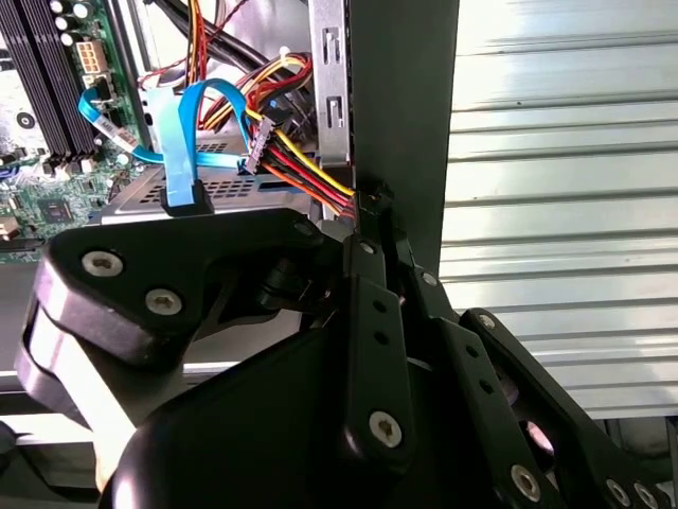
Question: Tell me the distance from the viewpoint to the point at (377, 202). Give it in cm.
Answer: 15.2cm

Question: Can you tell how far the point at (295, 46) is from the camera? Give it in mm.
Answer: 288mm

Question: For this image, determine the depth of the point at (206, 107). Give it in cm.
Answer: 25.5cm

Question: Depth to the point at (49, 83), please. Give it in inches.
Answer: 11.1in

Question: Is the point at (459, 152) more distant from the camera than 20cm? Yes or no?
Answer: Yes

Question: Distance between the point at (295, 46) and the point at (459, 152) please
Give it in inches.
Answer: 5.9in

